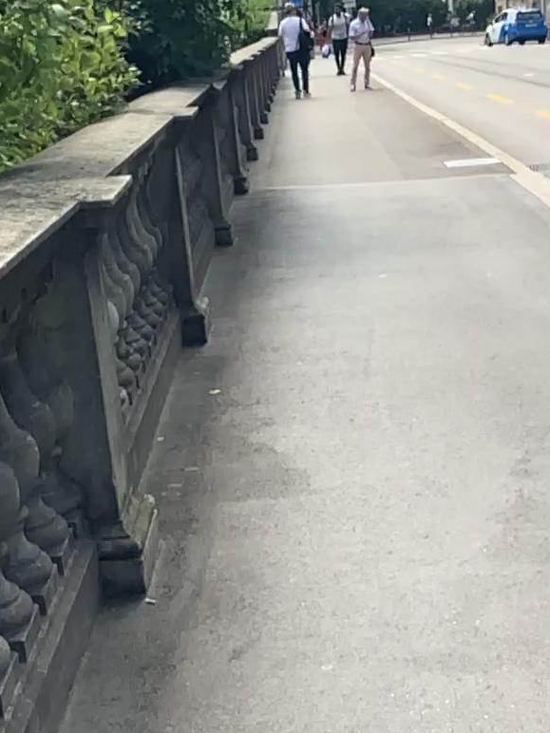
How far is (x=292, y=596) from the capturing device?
12.3ft

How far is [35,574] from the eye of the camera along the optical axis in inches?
135

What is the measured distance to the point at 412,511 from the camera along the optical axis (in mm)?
4225

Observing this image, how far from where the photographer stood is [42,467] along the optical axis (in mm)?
3609

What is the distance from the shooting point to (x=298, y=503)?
4.34m

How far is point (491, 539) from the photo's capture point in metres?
3.99
